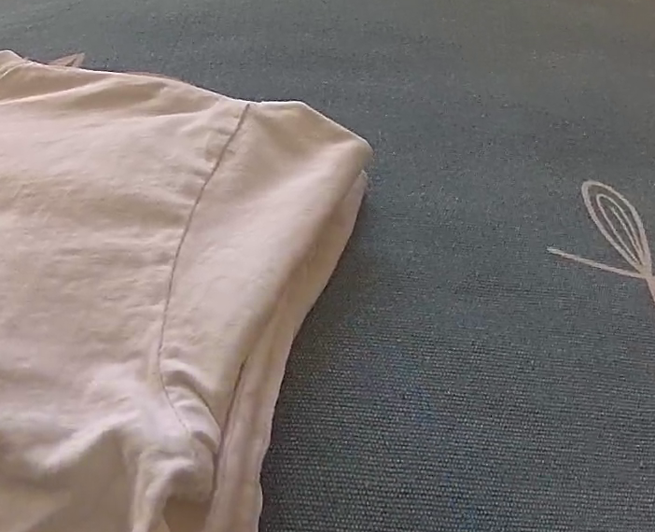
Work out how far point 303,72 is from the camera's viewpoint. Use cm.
34.1 centimeters.

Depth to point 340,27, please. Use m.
0.374 meters.

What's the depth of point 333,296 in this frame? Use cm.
24.5 centimeters.

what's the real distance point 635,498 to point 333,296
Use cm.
12.4 centimeters.

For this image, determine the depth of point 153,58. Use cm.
34.9 centimeters.

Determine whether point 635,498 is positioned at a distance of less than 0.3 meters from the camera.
Yes.

